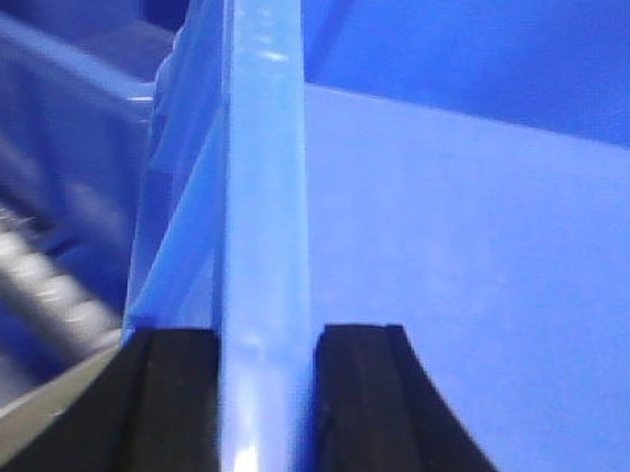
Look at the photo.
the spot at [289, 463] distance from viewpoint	9.2 cm
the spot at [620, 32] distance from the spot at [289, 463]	29.2 cm
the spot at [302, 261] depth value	11.7 cm
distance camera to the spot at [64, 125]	45.9 cm
